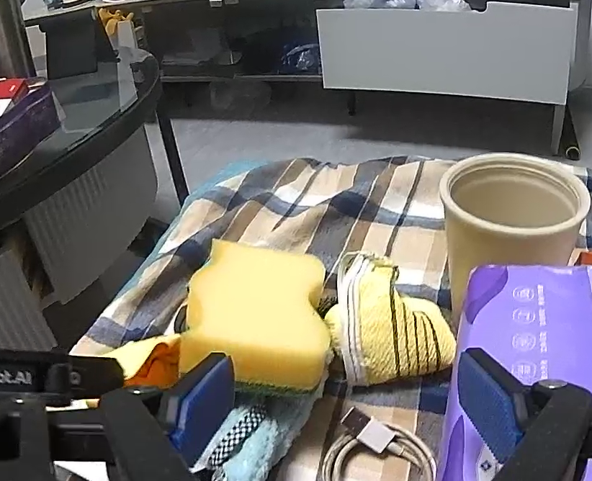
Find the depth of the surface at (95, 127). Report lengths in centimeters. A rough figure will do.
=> It's roughly 62 cm from the lens.
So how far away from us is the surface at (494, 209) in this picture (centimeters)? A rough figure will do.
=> Approximately 33 cm.
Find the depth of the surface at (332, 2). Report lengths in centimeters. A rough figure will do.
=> About 129 cm.
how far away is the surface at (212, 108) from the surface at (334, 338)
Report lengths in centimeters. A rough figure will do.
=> Close to 159 cm.
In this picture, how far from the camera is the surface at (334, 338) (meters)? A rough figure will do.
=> It's about 0.31 m away.
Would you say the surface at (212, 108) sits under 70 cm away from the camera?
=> no
